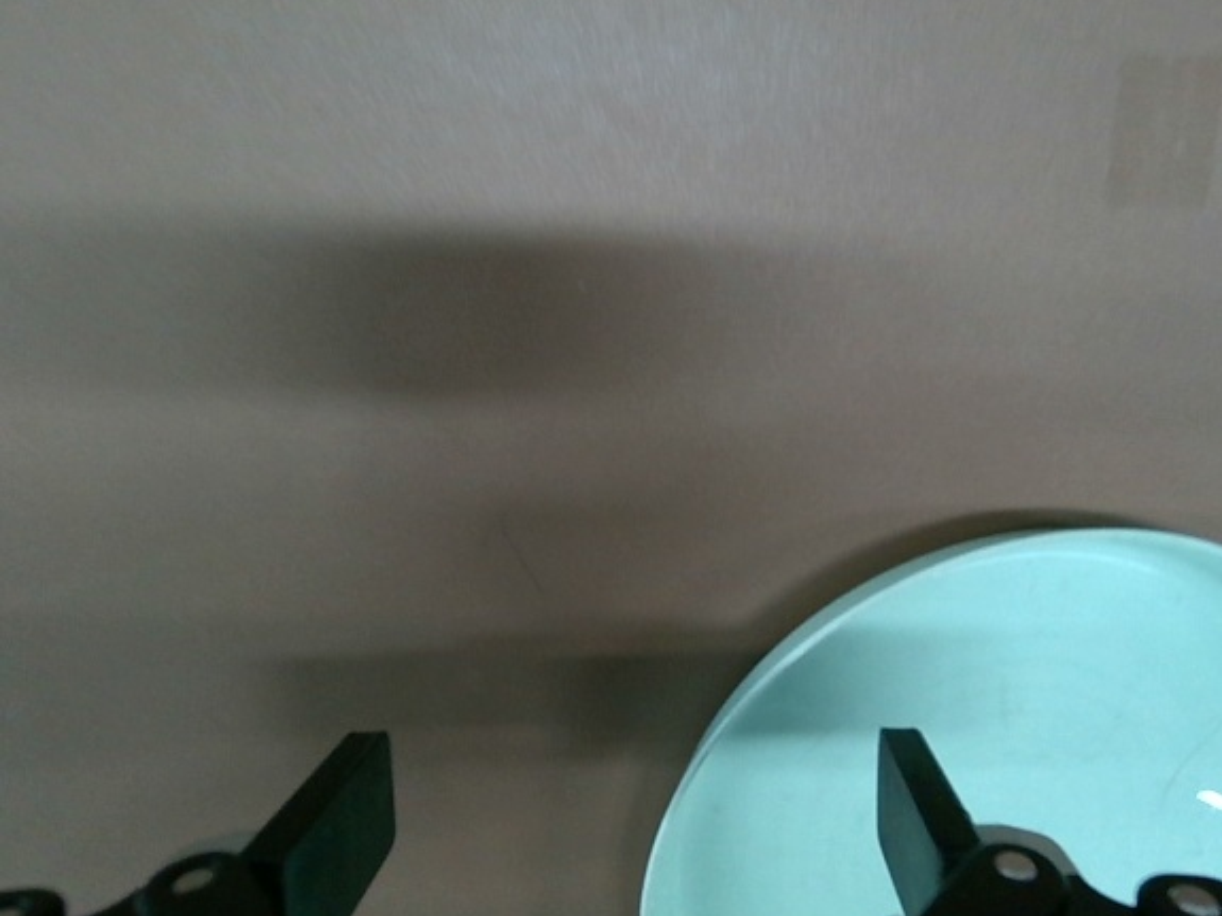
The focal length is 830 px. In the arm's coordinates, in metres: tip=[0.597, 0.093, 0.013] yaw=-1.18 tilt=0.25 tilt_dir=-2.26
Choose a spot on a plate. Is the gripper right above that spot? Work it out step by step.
Plate: at (1063, 747)
Going straight down, the gripper lands at: (628, 684)
Error right in the picture ≈ 0.105 m
Error up in the picture ≈ -0.026 m
Picture right, in the arm's axes = (cos(yaw), sin(yaw)) = (cos(-1.18), sin(-1.18)) = (0.381, -0.925)
Picture up, in the arm's axes = (-sin(yaw), cos(yaw)) = (0.925, 0.381)
Move = error right × picture right + error up × picture up = 0.105 × (0.381, -0.925) + (-0.026) × (0.925, 0.381) = (0.016, -0.107) m
Target = tip + move = (0.597, 0.093) + (0.016, -0.107) = (0.613, -0.014) m
Length of the move = √(0.016² + (-0.107)²) = 0.108 m
Lined up (within 0.02 m)? 0.108 ≥ 0.02, so no
